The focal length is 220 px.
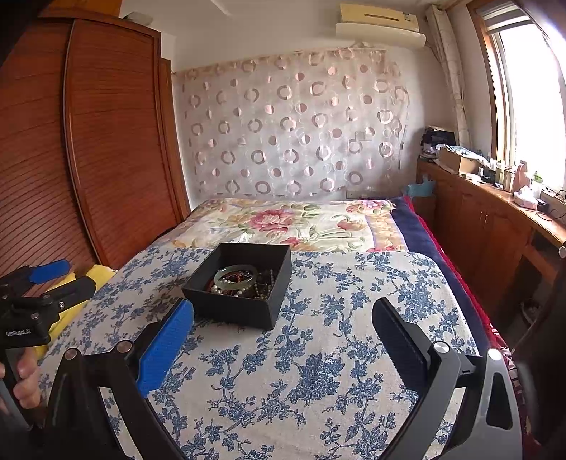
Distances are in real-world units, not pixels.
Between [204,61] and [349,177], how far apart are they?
197.3 cm

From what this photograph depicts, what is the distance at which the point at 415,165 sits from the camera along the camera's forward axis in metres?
1.87

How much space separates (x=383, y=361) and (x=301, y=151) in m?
2.05

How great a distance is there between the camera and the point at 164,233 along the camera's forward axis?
1.23m

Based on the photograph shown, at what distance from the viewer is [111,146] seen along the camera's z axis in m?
0.80

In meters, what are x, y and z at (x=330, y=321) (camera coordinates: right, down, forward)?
(0.064, 0.120, 0.271)

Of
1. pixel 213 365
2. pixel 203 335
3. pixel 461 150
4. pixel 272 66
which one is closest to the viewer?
pixel 213 365

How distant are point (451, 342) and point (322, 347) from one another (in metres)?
0.18

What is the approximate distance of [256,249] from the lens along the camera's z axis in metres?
0.36

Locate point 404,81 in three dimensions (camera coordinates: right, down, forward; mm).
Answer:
(1174, -1451, 1539)

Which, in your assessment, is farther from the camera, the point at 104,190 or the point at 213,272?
the point at 104,190

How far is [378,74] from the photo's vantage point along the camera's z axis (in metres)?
1.56

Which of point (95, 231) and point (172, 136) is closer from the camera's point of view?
point (95, 231)

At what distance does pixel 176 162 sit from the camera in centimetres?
210.9

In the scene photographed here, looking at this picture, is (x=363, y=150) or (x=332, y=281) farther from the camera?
(x=363, y=150)

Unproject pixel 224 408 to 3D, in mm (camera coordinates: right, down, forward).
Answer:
(-61, 186, 170)

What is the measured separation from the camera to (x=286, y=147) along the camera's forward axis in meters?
2.04

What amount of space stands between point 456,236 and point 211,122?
2.43m

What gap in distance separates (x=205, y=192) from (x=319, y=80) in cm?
167.9

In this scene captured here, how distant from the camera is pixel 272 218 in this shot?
52.31 inches

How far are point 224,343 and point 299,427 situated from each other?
144 millimetres

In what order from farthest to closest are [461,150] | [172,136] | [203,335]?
1. [172,136]
2. [461,150]
3. [203,335]

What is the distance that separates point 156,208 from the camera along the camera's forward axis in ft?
3.97
